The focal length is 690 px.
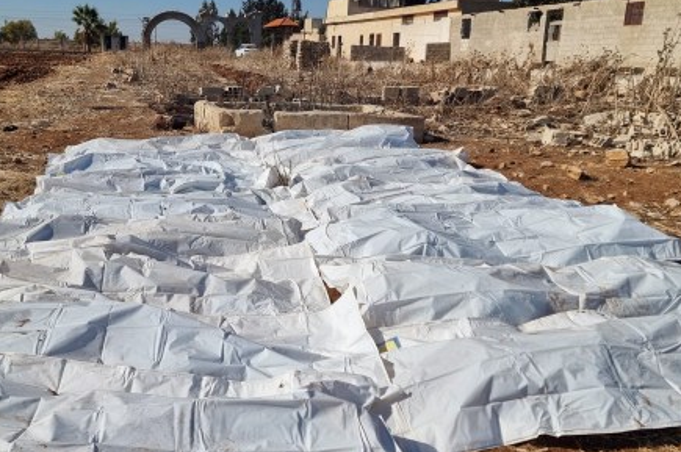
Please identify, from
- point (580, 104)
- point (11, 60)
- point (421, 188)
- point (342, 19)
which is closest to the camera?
point (421, 188)

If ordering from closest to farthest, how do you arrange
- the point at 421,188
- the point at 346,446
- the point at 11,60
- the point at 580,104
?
the point at 346,446, the point at 421,188, the point at 580,104, the point at 11,60

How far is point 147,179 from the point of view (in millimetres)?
5955

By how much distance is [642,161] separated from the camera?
341 inches

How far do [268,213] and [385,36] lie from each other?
31.9m

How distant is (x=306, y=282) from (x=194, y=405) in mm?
1599

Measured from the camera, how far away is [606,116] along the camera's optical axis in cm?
1154

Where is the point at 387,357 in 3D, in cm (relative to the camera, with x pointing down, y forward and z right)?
(55, 291, 19)

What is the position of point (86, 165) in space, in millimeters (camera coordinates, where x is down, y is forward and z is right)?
(-596, 6562, -2467)

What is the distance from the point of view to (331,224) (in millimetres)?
4623

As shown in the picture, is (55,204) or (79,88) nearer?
(55,204)

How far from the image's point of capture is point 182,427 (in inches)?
88.6

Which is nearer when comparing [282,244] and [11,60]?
[282,244]

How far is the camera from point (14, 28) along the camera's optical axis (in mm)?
67370

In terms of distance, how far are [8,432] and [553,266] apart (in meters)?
3.05

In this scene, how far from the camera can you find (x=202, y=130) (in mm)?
10002

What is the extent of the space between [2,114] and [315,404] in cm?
1106

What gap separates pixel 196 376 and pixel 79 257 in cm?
142

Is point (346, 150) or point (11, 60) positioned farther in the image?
point (11, 60)

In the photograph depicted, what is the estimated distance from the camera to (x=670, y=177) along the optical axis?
300 inches

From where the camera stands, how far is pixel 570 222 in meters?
4.78

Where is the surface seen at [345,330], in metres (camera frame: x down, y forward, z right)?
(0.49, 3.23, 0.02)

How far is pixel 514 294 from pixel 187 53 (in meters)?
26.3
